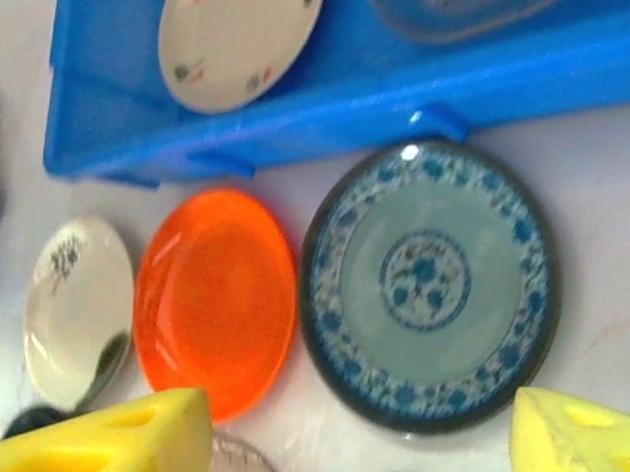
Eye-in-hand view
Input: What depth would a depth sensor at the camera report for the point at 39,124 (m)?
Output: 0.594
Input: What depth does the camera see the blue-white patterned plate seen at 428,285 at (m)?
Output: 0.307
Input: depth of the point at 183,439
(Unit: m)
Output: 0.084
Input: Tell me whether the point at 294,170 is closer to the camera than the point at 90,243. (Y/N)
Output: Y
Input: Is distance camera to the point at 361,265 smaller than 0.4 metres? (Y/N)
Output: Y
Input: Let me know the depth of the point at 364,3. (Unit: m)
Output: 0.356
